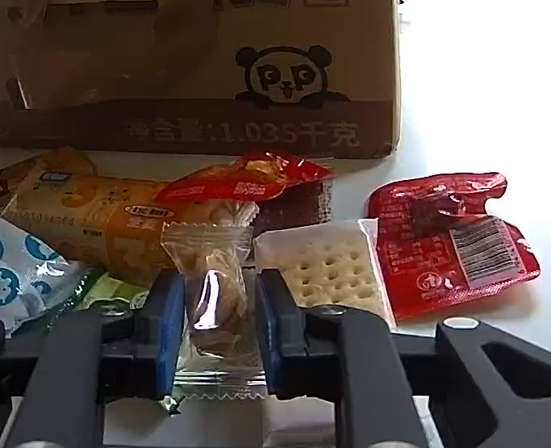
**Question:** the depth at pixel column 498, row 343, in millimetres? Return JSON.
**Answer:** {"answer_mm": 88}

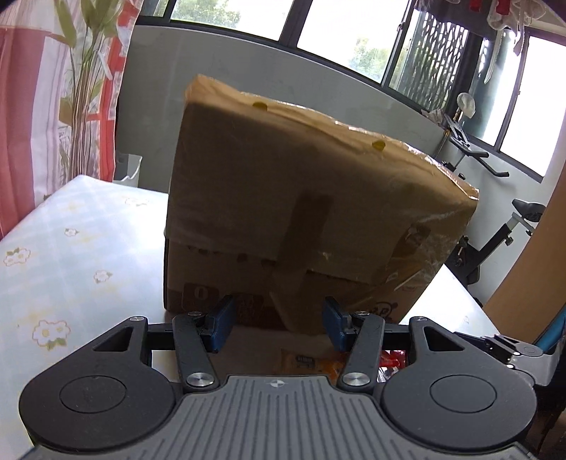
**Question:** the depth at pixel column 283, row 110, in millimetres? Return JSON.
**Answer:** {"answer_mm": 165}

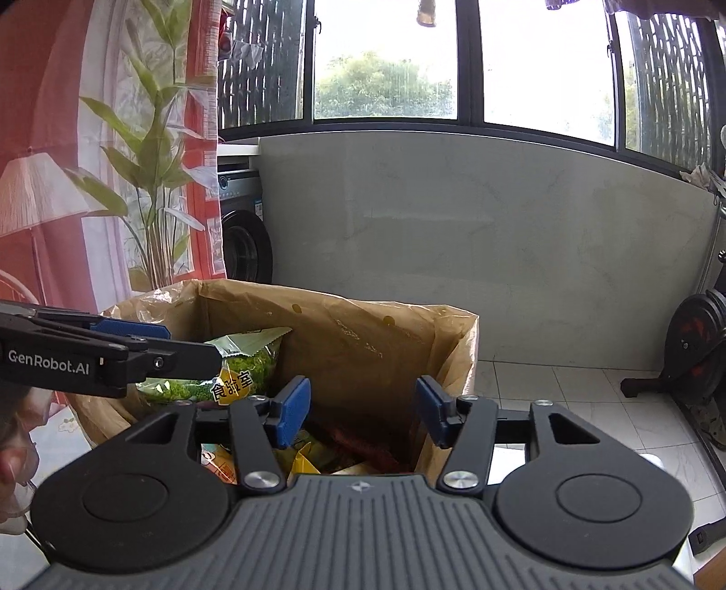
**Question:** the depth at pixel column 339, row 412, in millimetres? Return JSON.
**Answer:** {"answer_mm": 319}

